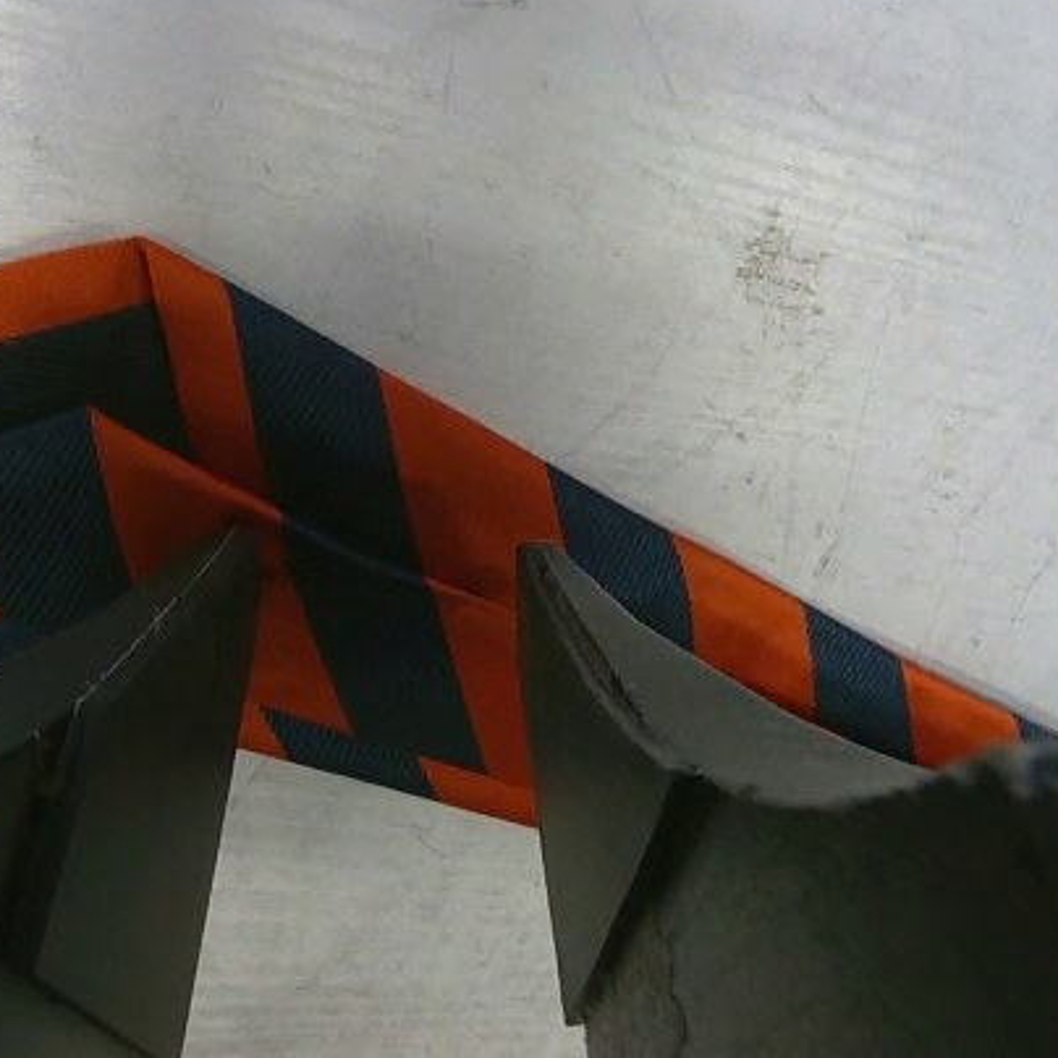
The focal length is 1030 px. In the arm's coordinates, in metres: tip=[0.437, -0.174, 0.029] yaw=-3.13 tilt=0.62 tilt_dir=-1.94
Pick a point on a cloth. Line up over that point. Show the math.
Cloth: at (383, 587)
Going straight down, the gripper lands at: (365, 527)
Error right in the picture ≈ 0.003 m
Error up in the picture ≈ -0.010 m
Picture right, in the arm's axes = (cos(yaw), sin(yaw)) = (cos(-3.13), sin(-3.13)) = (-1.000, -0.012)
Picture up, in the arm's axes = (-sin(yaw), cos(yaw)) = (0.012, -1.000)
Move = error right × picture right + error up × picture up = 0.003 × (-1.000, -0.012) + (-0.010) × (0.012, -1.000) = (-0.003, 0.010) m
Goal = tip + move = (0.437, -0.174) + (-0.003, 0.010) = (0.434, -0.164) m
Length of the move = √((-0.003)² + 0.010²) = 0.010 m
Already lined up (within 0.02 m)? 0.010 < 0.02, so yes
